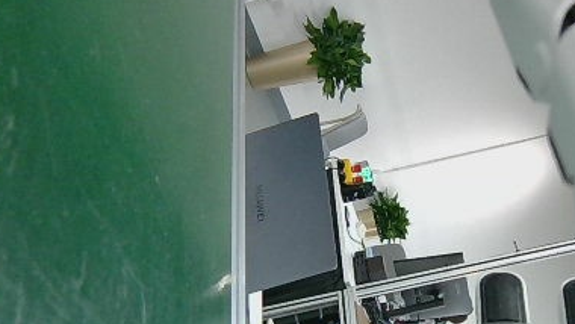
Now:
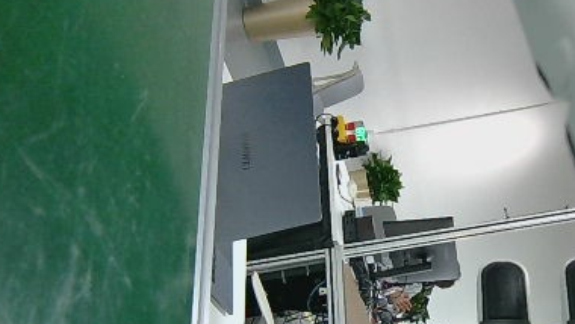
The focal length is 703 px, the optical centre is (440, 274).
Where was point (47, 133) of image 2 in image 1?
[90, 221]
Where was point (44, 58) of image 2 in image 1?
[84, 148]
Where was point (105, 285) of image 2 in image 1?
out of view
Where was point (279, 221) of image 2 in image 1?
[295, 271]
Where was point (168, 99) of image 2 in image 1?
[196, 171]
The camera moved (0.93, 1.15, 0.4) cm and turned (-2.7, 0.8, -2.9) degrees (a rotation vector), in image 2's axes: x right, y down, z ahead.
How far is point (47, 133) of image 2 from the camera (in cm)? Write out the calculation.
In image 1: (90, 221)
Lens distortion: small
Corrected for the turn = (90, 221) rotated by (2.7, -0.8, 2.9) degrees = (80, 169)
Parallax in y = 169 - 133 = 36 px
Pixels from centre = 169 - 274 = -105 px
Depth = (focal length * move down - pixels from centre * move ahead) / parallax = (703 * 1.15 - (-105) * 0.4) / 36 = (808.45 - (-42)) / 36 = 850.45 / 36 = 23.6 cm
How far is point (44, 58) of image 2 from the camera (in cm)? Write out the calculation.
In image 1: (84, 148)
Lens distortion: small
Corrected for the turn = (84, 148) rotated by (2.7, -0.8, 2.9) degrees = (76, 94)
Parallax in y = 94 - 58 = 36 px
Pixels from centre = 94 - 274 = -180 px
Depth = (focal length * move down - pixels from centre * move ahead) / parallax = (703 * 1.15 - (-180) * 0.4) / 36 = (808.45 - (-72)) / 36 = 880.45 / 36 = 24.5 cm
